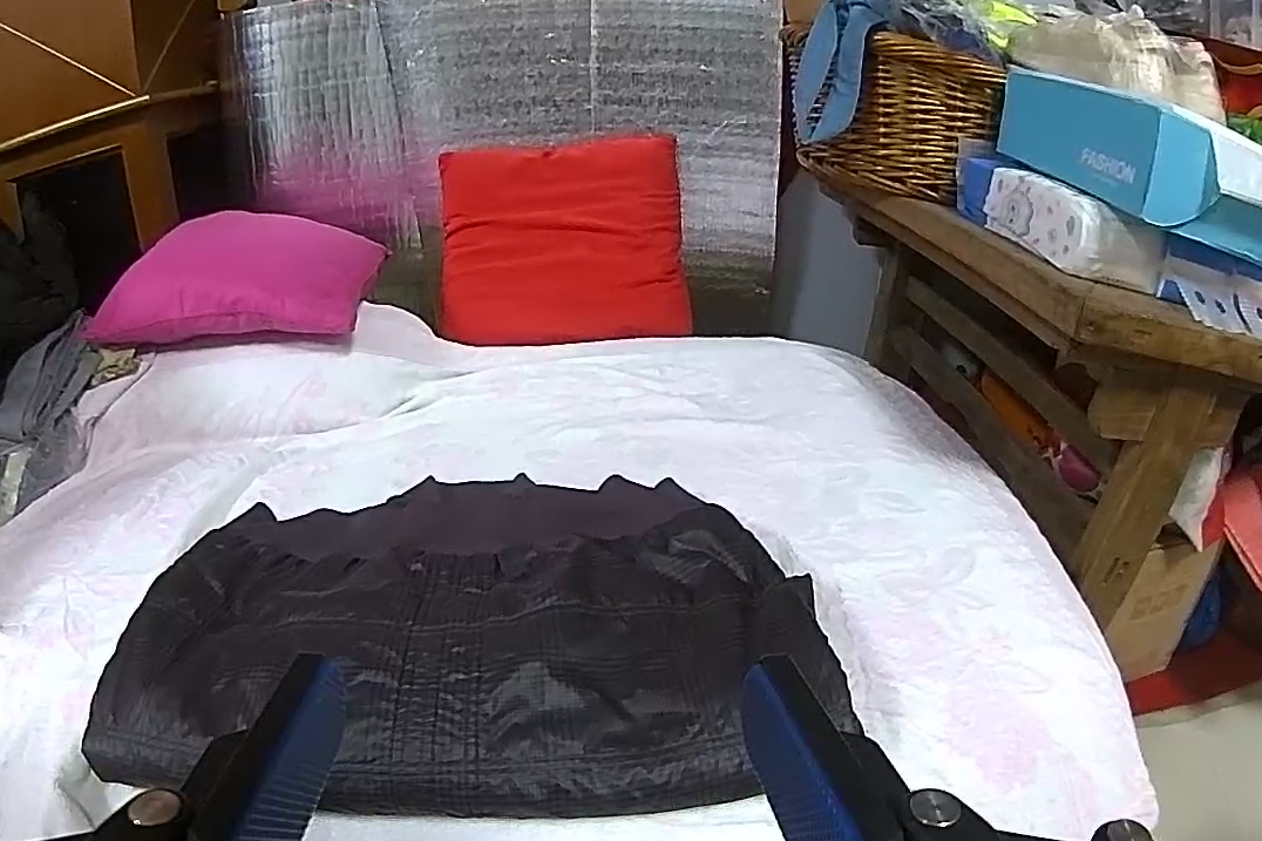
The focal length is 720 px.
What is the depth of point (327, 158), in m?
1.221
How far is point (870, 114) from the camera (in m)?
0.774
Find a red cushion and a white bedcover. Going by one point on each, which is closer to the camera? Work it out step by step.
Red cushion: at (558, 243), depth ≈ 114.3 cm
White bedcover: at (982, 677), depth ≈ 47.9 cm
Compare the depths: 47.9 < 114.3
Answer: white bedcover
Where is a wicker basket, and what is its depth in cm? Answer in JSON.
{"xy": [930, 100], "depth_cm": 71.9}
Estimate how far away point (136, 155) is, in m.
1.002
